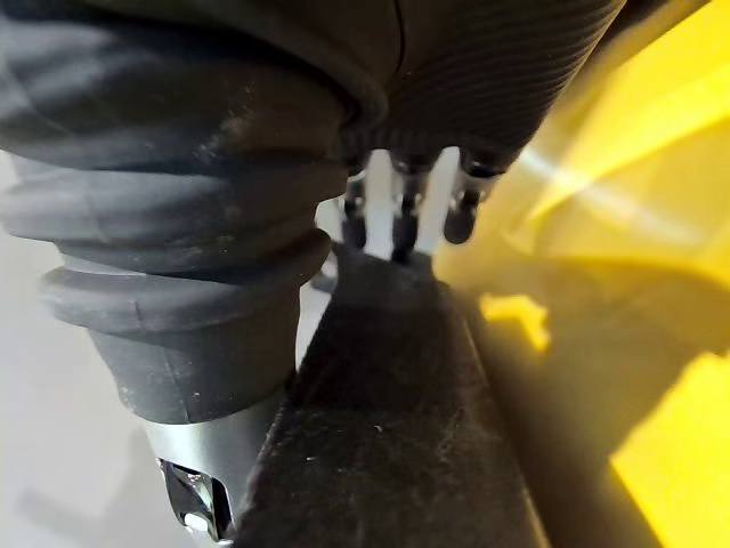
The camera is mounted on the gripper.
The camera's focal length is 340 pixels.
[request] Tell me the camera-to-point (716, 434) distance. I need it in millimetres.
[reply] about 65 millimetres
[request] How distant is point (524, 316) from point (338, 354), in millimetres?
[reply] about 73 millimetres
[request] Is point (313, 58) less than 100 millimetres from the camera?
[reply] yes
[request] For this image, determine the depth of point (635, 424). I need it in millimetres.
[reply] about 79 millimetres
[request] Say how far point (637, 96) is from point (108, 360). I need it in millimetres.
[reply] about 155 millimetres
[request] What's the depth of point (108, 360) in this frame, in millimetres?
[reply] about 63 millimetres
